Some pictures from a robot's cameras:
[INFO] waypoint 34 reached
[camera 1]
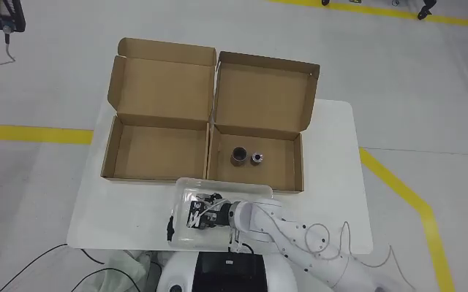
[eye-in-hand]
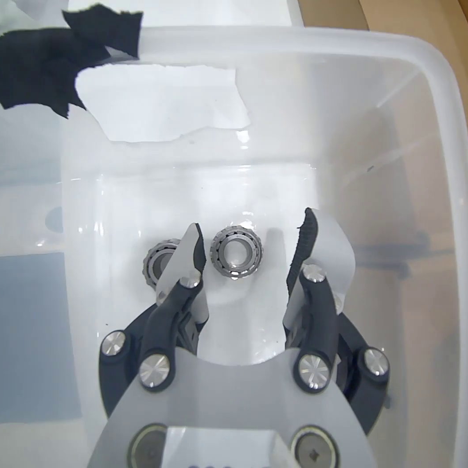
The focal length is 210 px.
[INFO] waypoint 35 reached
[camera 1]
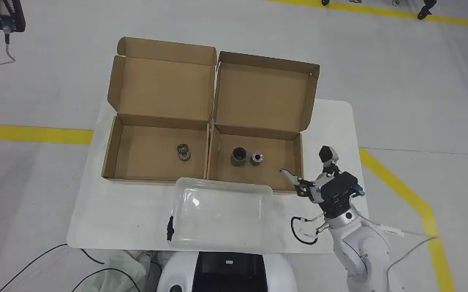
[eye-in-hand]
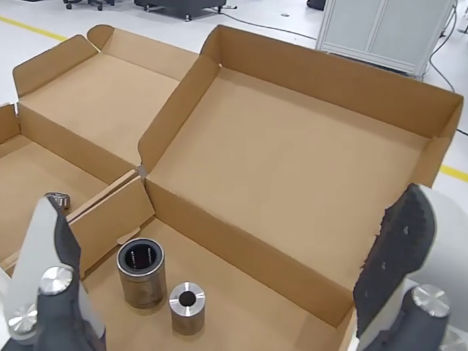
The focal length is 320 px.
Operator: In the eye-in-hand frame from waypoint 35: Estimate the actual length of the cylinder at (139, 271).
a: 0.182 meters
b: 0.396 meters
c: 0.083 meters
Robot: c
